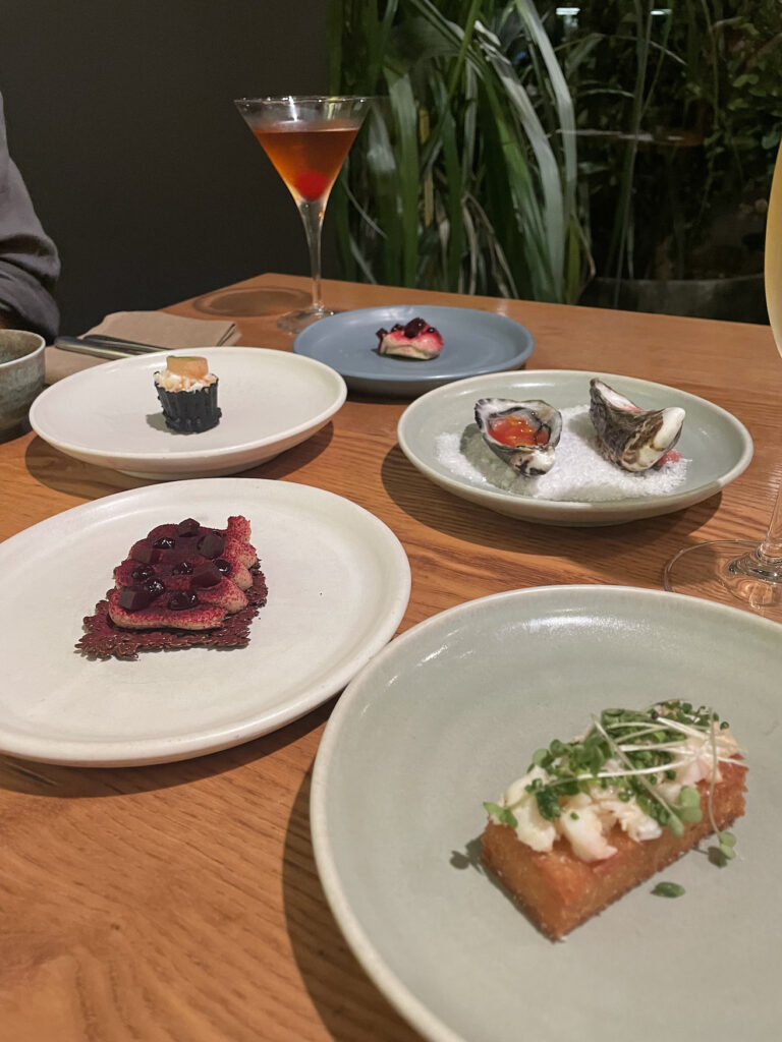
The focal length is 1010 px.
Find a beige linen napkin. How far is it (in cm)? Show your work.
Location: (146, 335)
Endpoints: (46, 357), (231, 322)
Size in the image = sqrt((231 - 46)^2 + (357 - 322)^2) = 188 px
Physical size ≈ 14.2 cm
Depth = focal length * physical size / size in the image = 1010 * 14.2 / 188 = 76.3 cm
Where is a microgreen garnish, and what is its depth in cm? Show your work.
Location: (634, 766)
Endpoints: (486, 804), (734, 755)
Size in the image = sqrt((734 - 486)^2 + (804 - 755)^2) = 253 px
Physical size ≈ 9.0 cm
Depth = focal length * physical size / size in the image = 1010 * 9.0 / 253 = 35.9 cm
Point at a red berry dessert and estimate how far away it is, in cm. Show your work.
Location: (180, 592)
Endpoints: (78, 644), (256, 555)
Size in the image = sqrt((256 - 78)^2 + (644 - 555)^2) = 199 px
Physical size ≈ 8.6 cm
Depth = focal length * physical size / size in the image = 1010 * 8.6 / 199 = 43.6 cm
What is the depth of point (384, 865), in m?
0.34
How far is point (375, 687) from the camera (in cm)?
38.3
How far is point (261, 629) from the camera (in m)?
0.44
